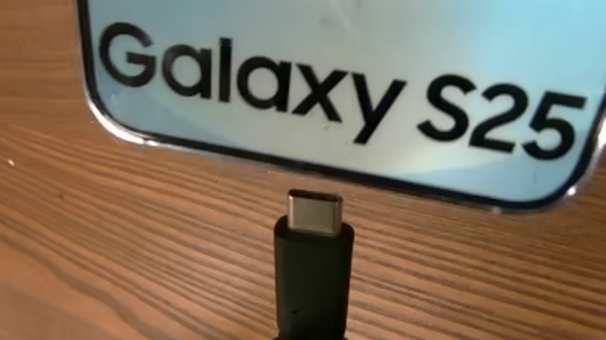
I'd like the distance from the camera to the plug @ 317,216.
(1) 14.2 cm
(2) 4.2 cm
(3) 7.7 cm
(3)
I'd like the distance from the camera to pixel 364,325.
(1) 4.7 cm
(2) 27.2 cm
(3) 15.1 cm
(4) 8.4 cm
(2)
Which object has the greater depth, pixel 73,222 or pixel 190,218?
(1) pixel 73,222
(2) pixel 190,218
(1)
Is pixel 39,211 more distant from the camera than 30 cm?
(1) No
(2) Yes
(2)
